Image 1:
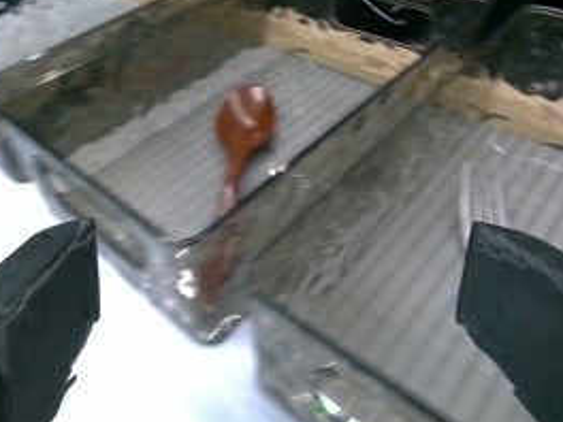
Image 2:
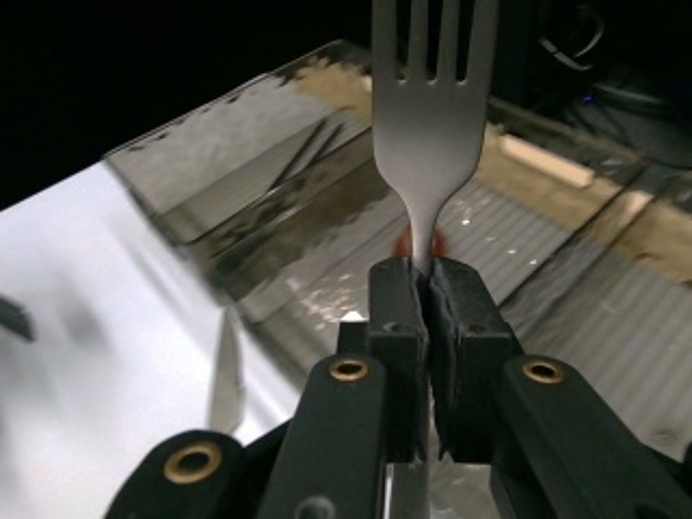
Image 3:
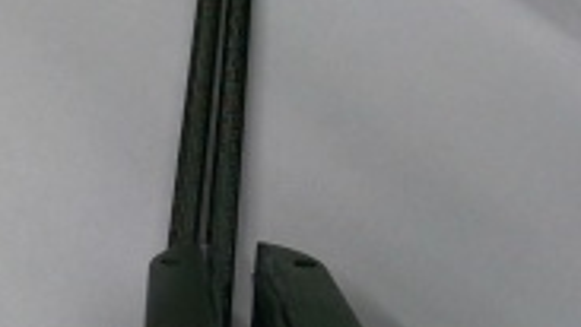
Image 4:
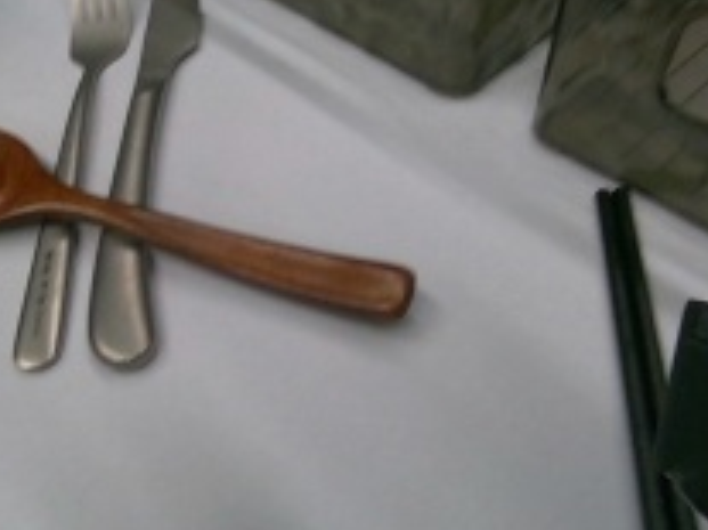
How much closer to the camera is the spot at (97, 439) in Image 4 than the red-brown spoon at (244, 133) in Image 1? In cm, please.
12.5
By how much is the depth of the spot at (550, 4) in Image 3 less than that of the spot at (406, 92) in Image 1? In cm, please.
8.7
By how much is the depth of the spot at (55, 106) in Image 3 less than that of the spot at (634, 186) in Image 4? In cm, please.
9.7
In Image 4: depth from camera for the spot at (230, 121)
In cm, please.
24.8
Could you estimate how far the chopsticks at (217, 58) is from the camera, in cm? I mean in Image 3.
13.8
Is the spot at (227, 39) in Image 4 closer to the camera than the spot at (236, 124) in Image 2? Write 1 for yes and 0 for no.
1
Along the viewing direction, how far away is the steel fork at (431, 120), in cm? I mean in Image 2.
9.2
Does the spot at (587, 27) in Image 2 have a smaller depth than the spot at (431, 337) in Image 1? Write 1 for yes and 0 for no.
0
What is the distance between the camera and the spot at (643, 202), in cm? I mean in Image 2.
31.2
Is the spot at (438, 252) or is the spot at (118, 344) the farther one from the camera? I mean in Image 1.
spot at (438, 252)
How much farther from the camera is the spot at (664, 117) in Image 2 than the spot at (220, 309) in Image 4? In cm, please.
122.5
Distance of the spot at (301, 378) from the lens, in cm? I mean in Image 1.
16.2
